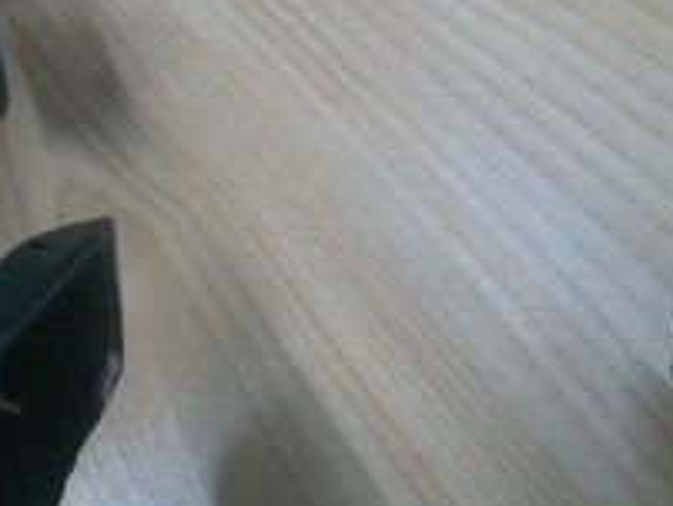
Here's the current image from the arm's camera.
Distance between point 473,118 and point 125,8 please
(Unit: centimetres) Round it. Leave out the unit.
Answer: 9
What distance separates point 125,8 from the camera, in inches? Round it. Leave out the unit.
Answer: 7
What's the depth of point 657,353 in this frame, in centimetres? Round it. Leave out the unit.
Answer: 11
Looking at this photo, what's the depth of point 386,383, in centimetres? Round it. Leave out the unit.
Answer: 12
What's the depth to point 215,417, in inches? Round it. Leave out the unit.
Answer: 5
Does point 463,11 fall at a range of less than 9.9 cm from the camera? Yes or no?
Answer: No.
